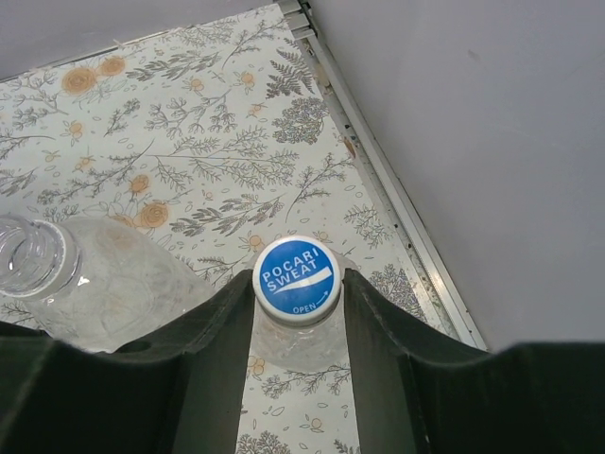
Say the depth of the small bottle at [93, 279]. Use metres. A rough figure will do.
=> 0.16
What's the grasp width for the white bottle cap at [297, 270]? Use metres. A rough figure will do.
=> 0.03
At what distance from the camera does the white bottle cap at [297, 270] appear? Use metres. A rough figure will do.
=> 0.12
